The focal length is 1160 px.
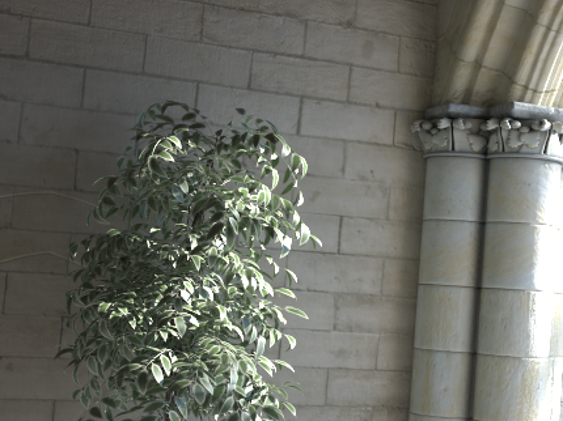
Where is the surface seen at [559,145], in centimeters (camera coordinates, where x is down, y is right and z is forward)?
(-23, 96, 396)

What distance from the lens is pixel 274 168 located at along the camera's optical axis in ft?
12.4

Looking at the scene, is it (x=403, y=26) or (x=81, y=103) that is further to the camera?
(x=403, y=26)

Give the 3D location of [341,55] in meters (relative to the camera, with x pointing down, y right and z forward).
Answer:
(-0.55, 0.21, 4.16)

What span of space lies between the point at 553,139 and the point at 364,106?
0.69 meters

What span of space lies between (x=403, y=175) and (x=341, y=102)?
35 centimetres

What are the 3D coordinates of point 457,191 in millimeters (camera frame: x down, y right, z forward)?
(-67, 617, 4035)

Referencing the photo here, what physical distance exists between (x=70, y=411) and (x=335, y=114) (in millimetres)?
1355

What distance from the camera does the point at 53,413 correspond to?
3.82 m

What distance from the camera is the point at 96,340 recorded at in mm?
3344

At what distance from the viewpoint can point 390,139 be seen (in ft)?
13.8

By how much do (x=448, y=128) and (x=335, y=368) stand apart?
93 cm

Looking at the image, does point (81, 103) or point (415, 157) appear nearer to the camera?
point (81, 103)

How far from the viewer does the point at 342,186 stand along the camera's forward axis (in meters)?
4.13

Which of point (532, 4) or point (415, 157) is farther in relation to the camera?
point (415, 157)

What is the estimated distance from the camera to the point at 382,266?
417 centimetres

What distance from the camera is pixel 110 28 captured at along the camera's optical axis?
12.9ft

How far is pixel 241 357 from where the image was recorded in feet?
11.5

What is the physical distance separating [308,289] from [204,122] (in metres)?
0.68

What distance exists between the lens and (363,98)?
164 inches

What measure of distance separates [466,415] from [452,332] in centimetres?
29
